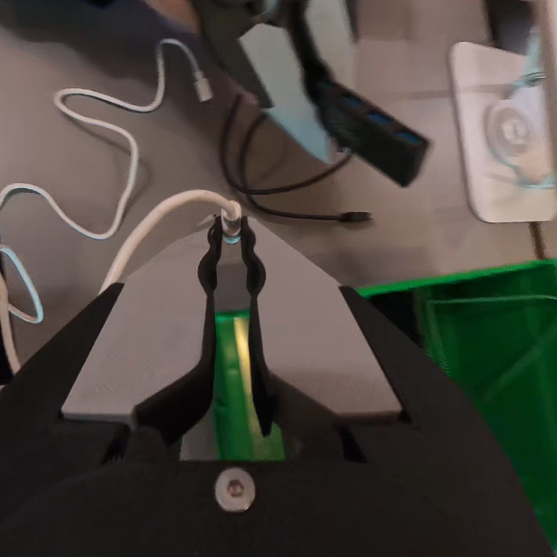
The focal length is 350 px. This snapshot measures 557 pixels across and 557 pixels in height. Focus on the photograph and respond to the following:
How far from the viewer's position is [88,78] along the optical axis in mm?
236

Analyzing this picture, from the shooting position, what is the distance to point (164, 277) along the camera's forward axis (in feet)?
0.310

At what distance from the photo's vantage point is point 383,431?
0.219 ft

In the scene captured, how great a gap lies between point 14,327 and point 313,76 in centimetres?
25.3

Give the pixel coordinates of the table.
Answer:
(71, 54)

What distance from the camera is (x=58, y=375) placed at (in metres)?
0.066

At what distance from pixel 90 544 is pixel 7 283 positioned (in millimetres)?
233

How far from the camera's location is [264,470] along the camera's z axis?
54 millimetres

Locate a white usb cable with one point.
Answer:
(152, 215)

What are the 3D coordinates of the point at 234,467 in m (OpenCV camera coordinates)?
(-0.007, 0.028, 0.055)

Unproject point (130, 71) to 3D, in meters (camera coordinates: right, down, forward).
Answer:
(-0.120, -0.168, 0.251)

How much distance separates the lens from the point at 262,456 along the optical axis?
291 mm

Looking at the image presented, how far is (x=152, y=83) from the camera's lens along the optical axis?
0.260 m

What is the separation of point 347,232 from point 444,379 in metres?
0.283

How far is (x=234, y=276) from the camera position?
0.292 meters
